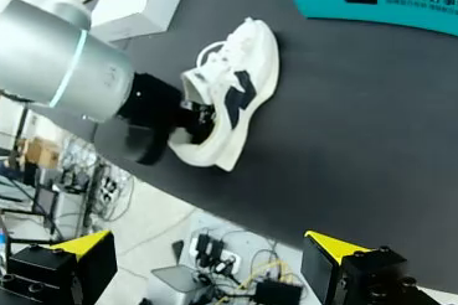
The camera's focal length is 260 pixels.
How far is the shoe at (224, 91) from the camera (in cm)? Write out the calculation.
Actual size ≈ 13.5 cm
Opposite edges: (186, 71), (256, 109)
Apparent size = √((256 − 186)² + (109 − 71)²) = 80 px
Distance = focal length × actual size ÷ apparent size = 260 × 13.5 ÷ 80 = 43.9 cm
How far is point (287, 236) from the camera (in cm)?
38.3
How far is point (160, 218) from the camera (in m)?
1.56
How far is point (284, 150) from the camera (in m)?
0.42
